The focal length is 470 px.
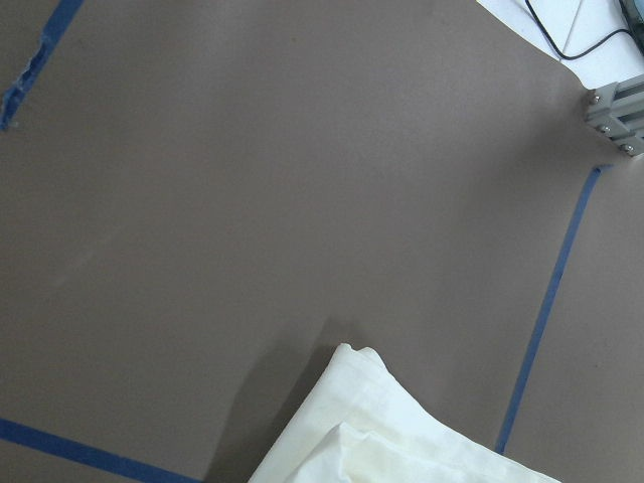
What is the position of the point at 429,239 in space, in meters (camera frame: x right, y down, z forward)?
(0.079, -0.003, 0.346)

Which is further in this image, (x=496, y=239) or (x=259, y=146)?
(x=496, y=239)

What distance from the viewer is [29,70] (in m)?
0.257

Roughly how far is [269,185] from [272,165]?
0.013m

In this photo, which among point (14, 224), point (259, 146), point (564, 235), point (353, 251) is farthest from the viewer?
point (564, 235)

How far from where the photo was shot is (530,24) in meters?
0.519

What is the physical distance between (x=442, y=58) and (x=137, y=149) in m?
0.231

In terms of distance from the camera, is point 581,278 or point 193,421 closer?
point 193,421

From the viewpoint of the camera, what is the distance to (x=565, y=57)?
0.538 meters

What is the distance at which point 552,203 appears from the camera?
0.391 metres

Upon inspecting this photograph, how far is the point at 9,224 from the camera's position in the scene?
0.824ft

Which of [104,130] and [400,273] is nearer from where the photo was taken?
[104,130]

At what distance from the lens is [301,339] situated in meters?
0.308

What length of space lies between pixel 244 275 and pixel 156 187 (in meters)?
0.074

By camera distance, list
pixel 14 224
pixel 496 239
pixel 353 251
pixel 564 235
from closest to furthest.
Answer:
pixel 14 224
pixel 353 251
pixel 496 239
pixel 564 235

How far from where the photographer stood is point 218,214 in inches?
11.47

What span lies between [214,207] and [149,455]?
15.1 centimetres

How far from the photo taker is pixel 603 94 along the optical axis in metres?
0.391

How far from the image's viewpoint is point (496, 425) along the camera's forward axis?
1.191 ft

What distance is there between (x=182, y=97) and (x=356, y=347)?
198 millimetres

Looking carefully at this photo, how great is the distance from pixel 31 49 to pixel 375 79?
214mm

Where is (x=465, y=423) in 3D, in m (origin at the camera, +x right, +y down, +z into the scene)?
(0.108, 0.135, 0.353)

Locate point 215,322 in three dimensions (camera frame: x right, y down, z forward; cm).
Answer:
(-6.6, 4.8, 28.8)
